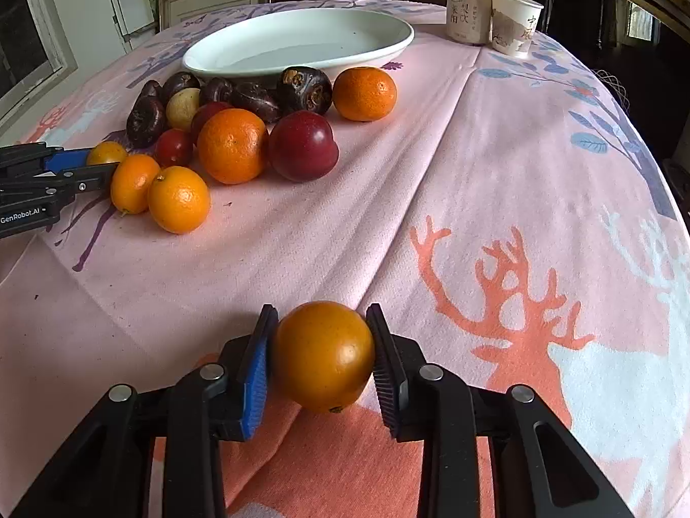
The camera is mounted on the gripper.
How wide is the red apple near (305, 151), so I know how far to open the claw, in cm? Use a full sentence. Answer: The real-world width of the red apple near (305, 151) is close to 3.7 centimetres.
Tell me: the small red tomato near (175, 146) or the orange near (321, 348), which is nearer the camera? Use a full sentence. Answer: The small red tomato near (175, 146) and the orange near (321, 348) differ in depth, and the closer of them is the orange.
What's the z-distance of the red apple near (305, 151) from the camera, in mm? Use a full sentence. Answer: The distance between the lens and the red apple near (305, 151) is 162 millimetres.
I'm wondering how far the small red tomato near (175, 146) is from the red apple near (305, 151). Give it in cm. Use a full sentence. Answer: In the real scene, the red apple near (305, 151) and the small red tomato near (175, 146) are separated by 10.1 centimetres, point to point.
